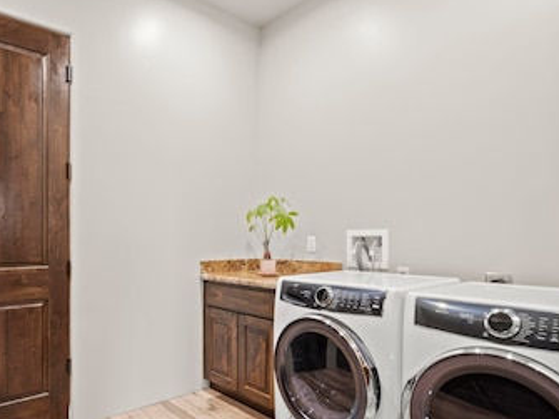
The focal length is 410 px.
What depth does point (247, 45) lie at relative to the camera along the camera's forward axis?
3.37m

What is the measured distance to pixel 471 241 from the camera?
2.26m

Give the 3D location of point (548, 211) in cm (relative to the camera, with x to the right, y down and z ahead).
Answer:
(115, 3, 207)

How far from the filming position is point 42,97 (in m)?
2.13

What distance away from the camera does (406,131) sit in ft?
8.36

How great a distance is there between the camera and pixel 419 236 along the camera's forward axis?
2439 mm

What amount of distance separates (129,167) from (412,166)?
166 cm

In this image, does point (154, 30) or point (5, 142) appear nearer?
point (5, 142)

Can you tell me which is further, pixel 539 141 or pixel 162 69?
pixel 162 69

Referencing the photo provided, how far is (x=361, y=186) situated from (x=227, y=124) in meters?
1.11

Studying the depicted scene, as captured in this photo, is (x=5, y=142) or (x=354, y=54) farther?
(x=354, y=54)

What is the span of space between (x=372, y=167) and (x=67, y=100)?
6.01ft

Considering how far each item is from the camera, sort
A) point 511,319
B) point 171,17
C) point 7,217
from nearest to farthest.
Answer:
1. point 511,319
2. point 7,217
3. point 171,17

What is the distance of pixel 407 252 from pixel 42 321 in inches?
82.1

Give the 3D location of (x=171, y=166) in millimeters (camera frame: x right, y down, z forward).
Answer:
(-755, -282, 2727)

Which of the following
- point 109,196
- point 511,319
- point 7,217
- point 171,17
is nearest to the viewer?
point 511,319

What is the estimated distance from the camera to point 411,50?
8.45 feet

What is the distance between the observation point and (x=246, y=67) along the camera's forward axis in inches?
132

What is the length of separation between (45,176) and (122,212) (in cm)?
49

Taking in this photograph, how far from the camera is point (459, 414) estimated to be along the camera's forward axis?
1.46 meters

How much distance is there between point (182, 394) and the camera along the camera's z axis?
8.66ft

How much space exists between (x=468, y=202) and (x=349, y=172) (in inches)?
29.0

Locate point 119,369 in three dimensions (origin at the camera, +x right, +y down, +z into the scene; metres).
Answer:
(-1.00, 1.00, 2.32)
